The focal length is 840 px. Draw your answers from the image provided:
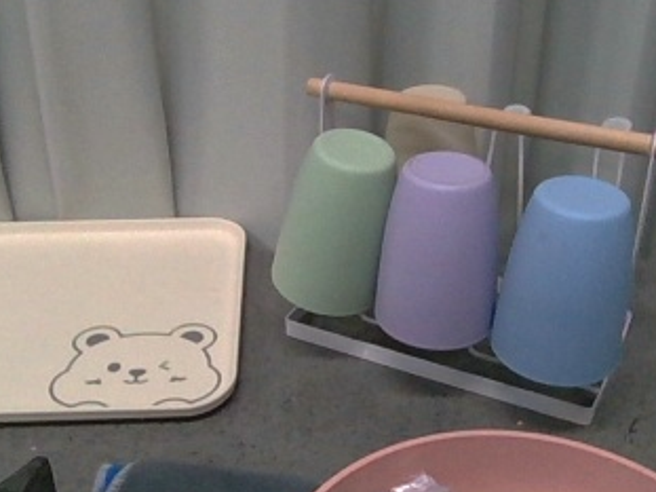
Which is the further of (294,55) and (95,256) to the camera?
(95,256)

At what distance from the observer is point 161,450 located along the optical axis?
20.49 inches

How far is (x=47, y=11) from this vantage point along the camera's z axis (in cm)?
63.9

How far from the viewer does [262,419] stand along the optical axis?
54.8 cm

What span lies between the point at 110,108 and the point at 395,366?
31.8cm

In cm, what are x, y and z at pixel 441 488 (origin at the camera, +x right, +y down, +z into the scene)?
(5.1, 10.9, 37.3)

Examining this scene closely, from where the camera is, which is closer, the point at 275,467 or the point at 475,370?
the point at 275,467

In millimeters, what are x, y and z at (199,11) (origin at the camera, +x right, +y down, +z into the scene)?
(-101, -183, 666)

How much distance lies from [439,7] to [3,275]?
1.367 feet

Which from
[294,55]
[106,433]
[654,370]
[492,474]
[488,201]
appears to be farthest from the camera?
[294,55]

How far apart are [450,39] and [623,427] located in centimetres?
32.3

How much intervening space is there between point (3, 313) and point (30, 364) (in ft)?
0.25

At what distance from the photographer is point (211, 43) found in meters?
0.68

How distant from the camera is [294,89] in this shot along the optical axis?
0.69m

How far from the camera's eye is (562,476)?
37.9cm

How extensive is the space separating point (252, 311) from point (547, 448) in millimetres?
332

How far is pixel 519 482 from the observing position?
385mm

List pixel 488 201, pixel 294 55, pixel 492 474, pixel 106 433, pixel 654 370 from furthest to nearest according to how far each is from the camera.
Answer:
1. pixel 294 55
2. pixel 654 370
3. pixel 106 433
4. pixel 488 201
5. pixel 492 474

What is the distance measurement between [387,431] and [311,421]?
0.05 m

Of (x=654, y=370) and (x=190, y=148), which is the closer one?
(x=654, y=370)

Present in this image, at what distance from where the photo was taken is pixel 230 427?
0.54m

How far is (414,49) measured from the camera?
69.2 centimetres

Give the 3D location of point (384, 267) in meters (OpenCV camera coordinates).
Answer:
(0.035, 0.014, 0.526)
